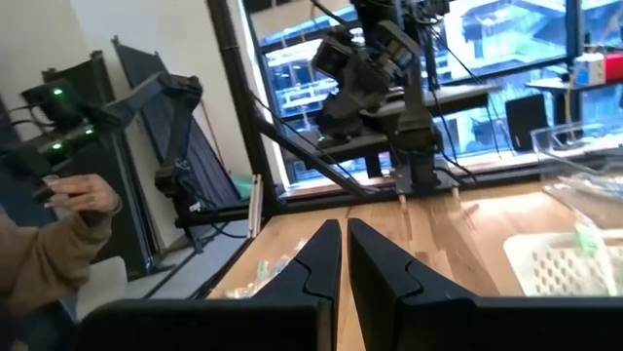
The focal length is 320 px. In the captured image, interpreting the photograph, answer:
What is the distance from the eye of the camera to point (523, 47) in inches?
124.67

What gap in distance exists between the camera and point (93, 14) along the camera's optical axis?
239.1cm

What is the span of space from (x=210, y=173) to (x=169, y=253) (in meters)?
0.872

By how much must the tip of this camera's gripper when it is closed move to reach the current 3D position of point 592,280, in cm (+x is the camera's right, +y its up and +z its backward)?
(24.4, -7.9, -18.1)

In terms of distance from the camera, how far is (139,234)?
2544 millimetres

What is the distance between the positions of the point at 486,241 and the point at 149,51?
10.710 feet

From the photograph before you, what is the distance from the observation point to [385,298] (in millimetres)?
65

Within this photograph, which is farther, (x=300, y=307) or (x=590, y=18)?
(x=590, y=18)

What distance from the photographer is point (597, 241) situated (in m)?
0.266

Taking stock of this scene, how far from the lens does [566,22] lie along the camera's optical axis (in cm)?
304.4

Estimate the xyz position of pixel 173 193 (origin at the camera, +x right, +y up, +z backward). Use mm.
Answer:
(-368, -47, -804)

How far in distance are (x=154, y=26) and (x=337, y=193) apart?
301.2 cm

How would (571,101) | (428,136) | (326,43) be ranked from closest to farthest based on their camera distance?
(326,43)
(428,136)
(571,101)

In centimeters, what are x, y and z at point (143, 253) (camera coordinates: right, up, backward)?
(-141.4, -63.9, -254.4)

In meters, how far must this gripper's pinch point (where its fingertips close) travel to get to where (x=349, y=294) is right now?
0.336

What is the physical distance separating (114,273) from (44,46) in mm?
2598

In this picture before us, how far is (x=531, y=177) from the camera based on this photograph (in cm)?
62.2

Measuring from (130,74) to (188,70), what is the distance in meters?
0.990

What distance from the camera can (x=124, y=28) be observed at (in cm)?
263.0

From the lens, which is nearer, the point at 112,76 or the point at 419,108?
the point at 419,108

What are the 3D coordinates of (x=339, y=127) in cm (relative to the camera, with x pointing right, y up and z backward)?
(2.6, 5.9, -39.0)

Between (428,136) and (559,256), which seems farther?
(428,136)

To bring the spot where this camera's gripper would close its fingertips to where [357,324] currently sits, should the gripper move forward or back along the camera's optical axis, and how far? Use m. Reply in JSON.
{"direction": "forward", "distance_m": 0.250}

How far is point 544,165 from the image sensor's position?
0.579 metres

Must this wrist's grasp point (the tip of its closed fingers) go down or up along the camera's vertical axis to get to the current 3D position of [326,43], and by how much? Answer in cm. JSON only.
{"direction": "up", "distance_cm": 18.7}

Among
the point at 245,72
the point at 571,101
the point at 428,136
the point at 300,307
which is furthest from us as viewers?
the point at 571,101

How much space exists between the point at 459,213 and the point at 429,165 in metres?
0.134
